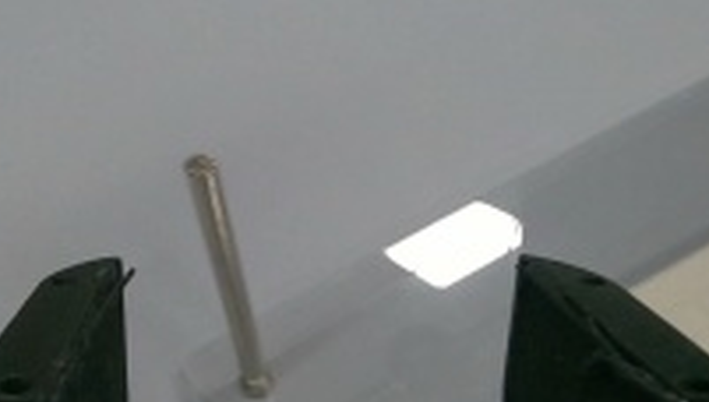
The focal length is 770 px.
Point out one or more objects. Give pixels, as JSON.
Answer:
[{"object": "thin upright metal pin", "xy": [223, 273]}]

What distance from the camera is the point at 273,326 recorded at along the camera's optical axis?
19.5cm

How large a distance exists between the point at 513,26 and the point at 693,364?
0.210 meters

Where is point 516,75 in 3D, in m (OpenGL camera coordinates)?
(0.050, 0.039, -0.260)

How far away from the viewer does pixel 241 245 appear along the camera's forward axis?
0.691 feet

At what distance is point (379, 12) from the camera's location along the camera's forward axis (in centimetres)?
27.7

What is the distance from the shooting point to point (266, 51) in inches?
10.29

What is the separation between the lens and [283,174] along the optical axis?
228 millimetres

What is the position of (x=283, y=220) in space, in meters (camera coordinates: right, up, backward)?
(-0.020, -0.006, -0.217)

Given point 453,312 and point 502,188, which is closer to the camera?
point 453,312

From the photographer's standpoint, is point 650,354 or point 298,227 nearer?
point 650,354

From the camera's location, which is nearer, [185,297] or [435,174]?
[185,297]

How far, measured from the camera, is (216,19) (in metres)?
0.271

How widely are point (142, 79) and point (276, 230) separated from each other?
77mm

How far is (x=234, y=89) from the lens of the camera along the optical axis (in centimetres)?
24.9

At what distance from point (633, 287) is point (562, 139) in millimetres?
53

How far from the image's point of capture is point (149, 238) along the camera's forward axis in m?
0.210
